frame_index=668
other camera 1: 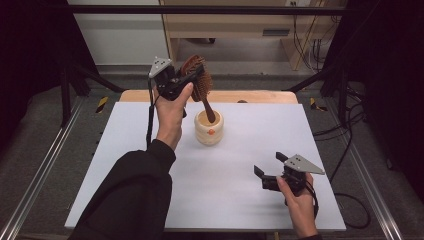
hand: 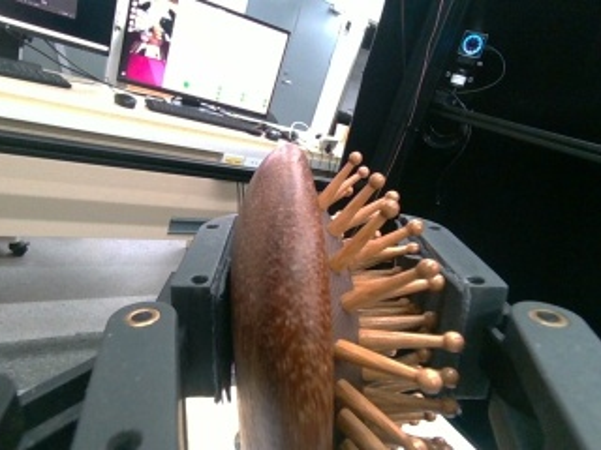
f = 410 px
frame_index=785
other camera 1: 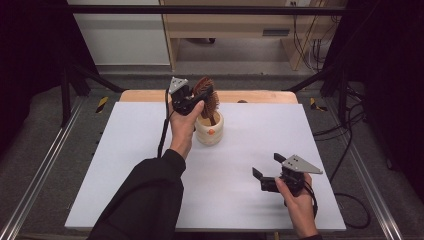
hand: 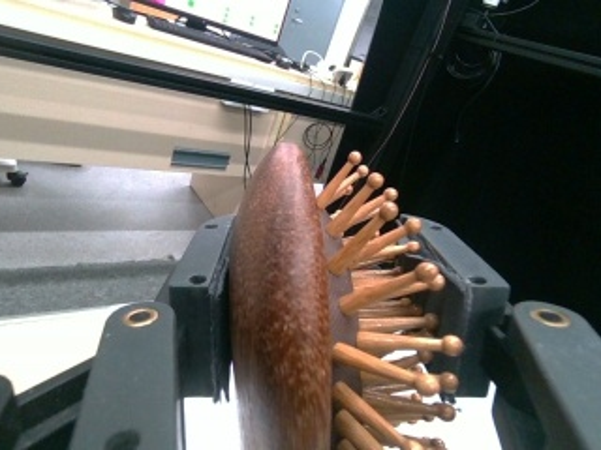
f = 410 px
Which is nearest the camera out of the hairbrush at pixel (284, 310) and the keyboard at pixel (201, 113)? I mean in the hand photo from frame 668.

The hairbrush

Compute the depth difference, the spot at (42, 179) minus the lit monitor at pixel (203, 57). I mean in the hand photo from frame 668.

-0.41 meters

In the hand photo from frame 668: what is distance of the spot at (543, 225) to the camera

1.17 meters

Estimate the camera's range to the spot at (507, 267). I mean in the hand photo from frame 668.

1.26 meters

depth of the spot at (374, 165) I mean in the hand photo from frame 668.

1.39 meters

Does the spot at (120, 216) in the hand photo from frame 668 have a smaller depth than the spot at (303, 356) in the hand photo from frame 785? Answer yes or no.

No

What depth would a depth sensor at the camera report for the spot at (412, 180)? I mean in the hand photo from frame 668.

1.44 meters

